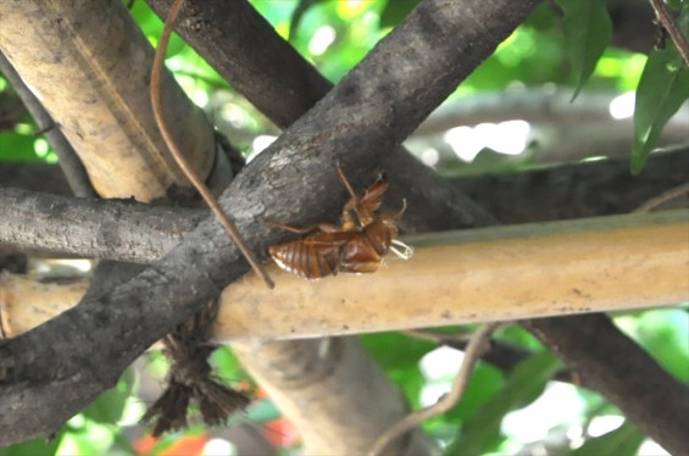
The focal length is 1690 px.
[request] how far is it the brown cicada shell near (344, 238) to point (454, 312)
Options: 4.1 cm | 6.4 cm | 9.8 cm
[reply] 4.1 cm
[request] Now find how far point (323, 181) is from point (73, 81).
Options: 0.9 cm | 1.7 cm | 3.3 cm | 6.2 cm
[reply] 6.2 cm
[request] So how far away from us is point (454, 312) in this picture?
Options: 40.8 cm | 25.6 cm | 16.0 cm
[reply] 40.8 cm
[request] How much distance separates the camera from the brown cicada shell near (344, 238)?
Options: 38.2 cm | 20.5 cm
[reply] 38.2 cm
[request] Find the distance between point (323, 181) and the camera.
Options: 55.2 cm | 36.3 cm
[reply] 36.3 cm
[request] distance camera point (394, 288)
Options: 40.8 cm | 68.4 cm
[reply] 40.8 cm
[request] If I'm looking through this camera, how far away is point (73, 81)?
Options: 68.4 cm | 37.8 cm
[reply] 37.8 cm
